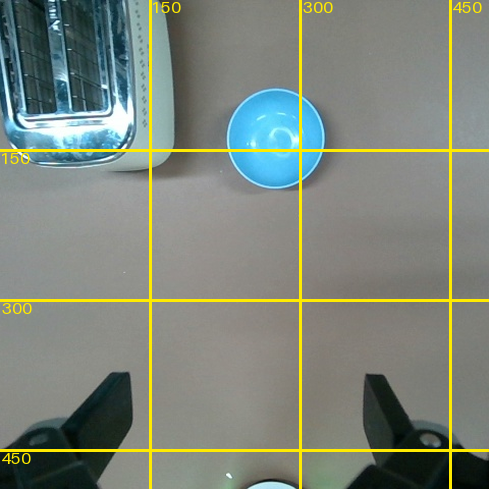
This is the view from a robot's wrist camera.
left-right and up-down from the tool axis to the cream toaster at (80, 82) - left: 203 millimetres, up: 223 millimetres
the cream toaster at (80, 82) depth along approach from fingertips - 292 millimetres
